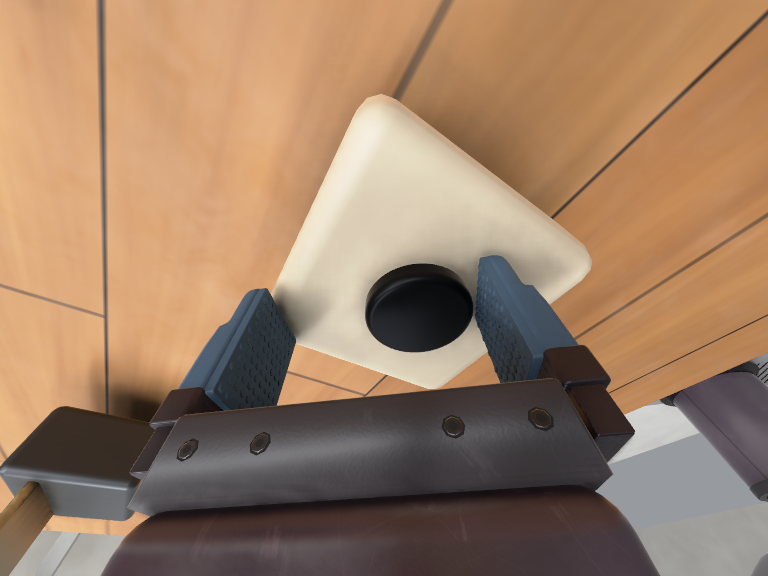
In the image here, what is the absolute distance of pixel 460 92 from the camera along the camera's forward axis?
142mm

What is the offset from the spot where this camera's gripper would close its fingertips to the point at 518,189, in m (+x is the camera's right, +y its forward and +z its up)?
(0.091, 0.044, 0.071)

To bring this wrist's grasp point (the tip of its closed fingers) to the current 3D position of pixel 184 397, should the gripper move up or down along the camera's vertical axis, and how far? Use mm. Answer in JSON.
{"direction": "down", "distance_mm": 25}

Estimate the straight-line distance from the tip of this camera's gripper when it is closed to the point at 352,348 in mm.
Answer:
38

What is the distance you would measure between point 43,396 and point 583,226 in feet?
1.878

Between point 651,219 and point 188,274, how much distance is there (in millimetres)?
343

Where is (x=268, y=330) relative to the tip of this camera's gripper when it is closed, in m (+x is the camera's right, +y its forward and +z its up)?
(-0.047, -0.013, -0.011)

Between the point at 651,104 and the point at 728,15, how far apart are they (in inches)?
1.48

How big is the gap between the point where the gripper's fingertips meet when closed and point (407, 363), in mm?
54

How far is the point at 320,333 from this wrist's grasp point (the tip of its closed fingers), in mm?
38

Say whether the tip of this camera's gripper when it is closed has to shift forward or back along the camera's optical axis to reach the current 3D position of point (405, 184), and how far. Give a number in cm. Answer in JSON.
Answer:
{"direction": "back", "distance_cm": 3.3}

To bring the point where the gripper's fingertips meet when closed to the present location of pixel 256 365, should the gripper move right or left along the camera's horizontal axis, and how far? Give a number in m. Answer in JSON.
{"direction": "left", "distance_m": 0.047}

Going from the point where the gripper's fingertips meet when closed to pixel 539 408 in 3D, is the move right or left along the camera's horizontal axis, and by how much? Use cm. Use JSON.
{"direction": "right", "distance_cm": 3.6}

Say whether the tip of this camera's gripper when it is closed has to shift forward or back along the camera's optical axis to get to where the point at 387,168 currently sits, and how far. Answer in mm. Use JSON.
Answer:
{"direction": "back", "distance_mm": 37}

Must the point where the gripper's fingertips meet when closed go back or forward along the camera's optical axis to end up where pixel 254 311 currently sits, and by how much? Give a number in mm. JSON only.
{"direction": "back", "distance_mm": 20}

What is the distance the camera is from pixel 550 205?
0.598ft

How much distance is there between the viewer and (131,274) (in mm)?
209

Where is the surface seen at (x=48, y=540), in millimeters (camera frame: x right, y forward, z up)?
(-3286, 2645, -2473)

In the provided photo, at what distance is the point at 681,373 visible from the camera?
312 millimetres

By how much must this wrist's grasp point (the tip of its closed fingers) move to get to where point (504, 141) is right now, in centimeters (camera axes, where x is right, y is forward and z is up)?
(7.4, 2.6, 9.3)
